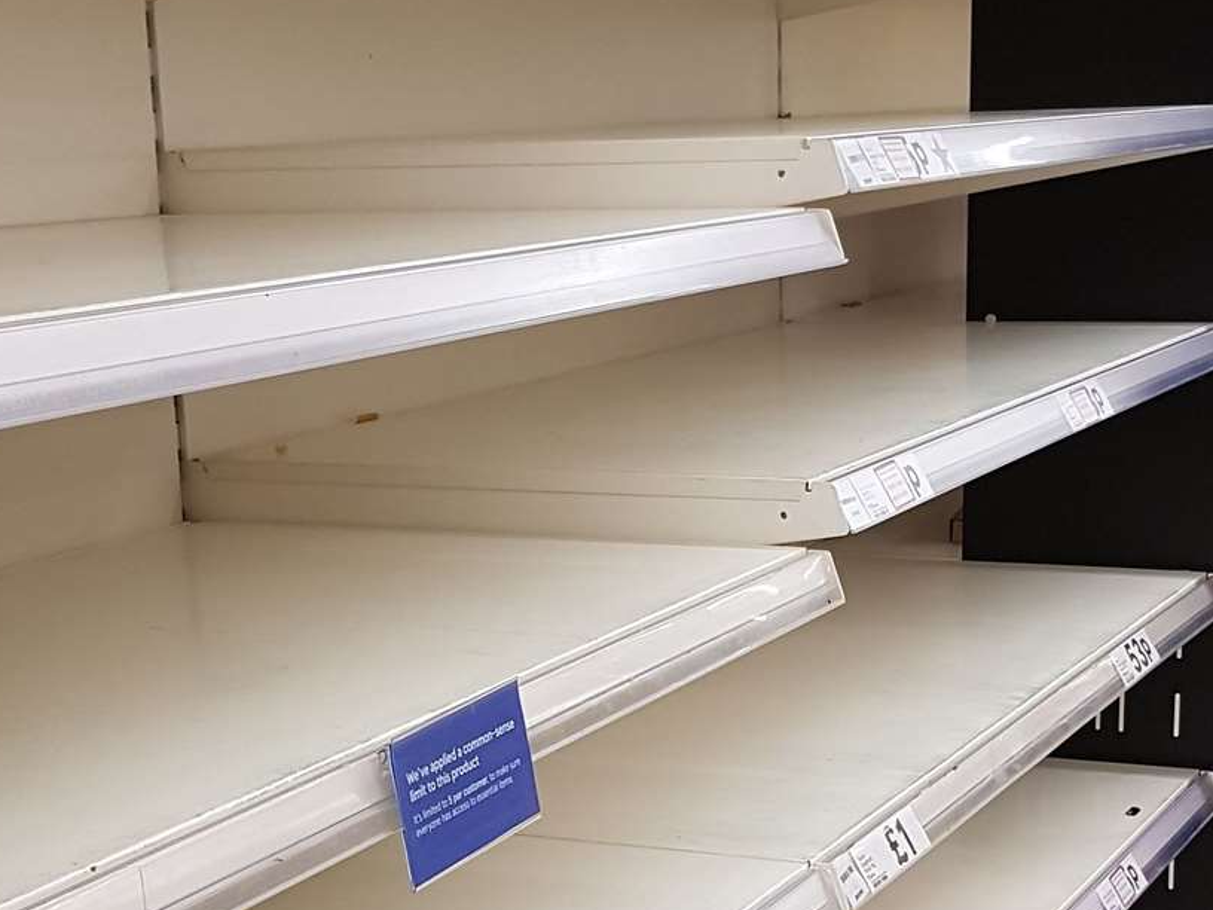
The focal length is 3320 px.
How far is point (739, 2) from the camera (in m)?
3.094
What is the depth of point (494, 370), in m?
2.748
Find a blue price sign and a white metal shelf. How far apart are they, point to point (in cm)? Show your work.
Blue price sign: at (463, 782), depth ~ 190.6 cm
White metal shelf: at (708, 158), depth ~ 219.0 cm
Difference across the image ~ 43.1 cm
Depth difference = 219.0 - 190.6 = 28.4 cm
Distance = sqrt(difference across the image**2 + depth difference**2) = sqrt(43.1**2 + 28.4**2) = 51.6 cm
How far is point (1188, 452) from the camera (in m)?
3.191
